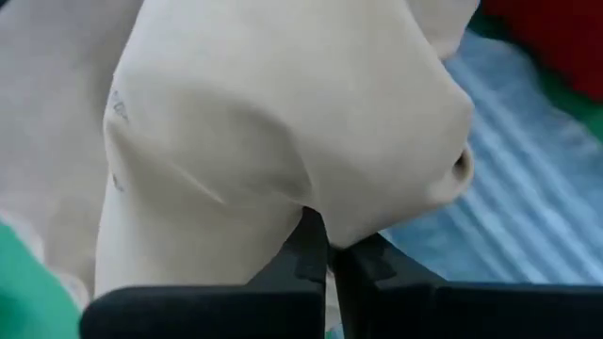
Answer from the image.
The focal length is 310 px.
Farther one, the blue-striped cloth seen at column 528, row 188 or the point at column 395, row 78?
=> blue-striped cloth seen at column 528, row 188
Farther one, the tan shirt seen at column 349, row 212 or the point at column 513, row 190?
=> point at column 513, row 190
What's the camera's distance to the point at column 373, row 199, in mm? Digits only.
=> 81
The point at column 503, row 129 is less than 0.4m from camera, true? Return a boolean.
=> True
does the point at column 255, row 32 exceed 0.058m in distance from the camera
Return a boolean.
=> True
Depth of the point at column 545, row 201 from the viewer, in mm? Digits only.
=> 261
